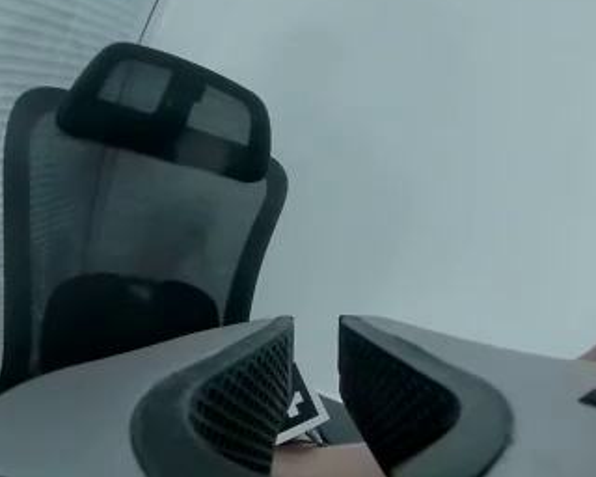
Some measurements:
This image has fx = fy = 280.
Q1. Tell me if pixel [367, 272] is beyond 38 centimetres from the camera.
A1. yes

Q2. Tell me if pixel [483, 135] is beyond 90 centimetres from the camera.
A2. no

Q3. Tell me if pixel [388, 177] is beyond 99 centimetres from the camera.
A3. no

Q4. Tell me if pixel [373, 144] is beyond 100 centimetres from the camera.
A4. no

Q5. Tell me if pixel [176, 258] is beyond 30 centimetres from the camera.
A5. yes

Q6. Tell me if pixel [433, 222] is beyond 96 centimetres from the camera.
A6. no

